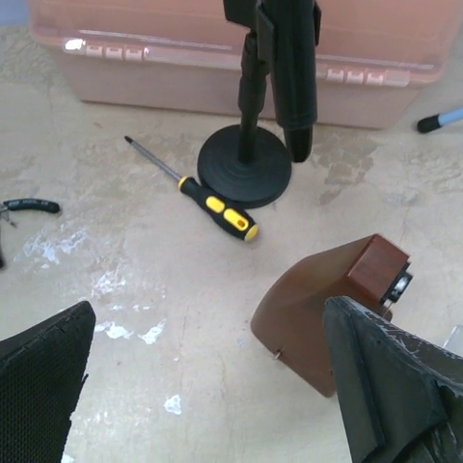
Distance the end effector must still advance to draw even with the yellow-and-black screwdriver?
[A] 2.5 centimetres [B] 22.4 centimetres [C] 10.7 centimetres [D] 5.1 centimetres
B

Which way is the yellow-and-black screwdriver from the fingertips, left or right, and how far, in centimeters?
right: 0.3 centimetres

